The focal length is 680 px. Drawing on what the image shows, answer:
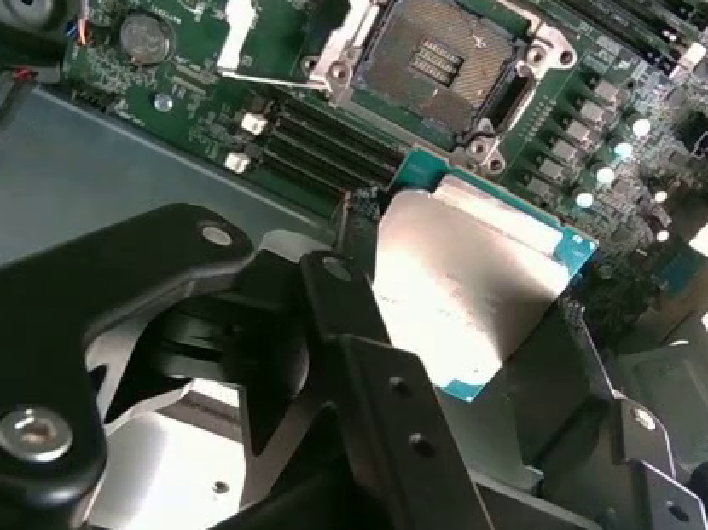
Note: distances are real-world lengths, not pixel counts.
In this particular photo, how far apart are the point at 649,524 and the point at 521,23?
24.4cm

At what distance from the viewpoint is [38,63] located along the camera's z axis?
0.307 m

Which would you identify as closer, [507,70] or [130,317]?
[130,317]

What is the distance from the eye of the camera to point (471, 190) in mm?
138

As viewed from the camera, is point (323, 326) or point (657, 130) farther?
point (657, 130)

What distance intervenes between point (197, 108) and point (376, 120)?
81 millimetres

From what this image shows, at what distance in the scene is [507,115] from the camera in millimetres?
301

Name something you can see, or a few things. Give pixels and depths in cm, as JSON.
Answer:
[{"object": "socket", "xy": [435, 53], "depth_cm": 29.3}]

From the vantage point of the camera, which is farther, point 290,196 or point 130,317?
point 290,196

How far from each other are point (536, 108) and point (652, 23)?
57 mm

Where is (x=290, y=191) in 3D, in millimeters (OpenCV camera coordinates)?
(-30, -35, 331)

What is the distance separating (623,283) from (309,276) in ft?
0.913

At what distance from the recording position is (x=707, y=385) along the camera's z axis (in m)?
0.276

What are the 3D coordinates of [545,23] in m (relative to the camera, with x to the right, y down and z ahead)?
(0.080, -0.100, 0.282)

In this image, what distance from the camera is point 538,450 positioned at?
0.128 m

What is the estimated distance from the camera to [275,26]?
0.295 metres

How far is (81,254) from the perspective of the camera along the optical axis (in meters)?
0.090

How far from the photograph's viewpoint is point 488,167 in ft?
1.036
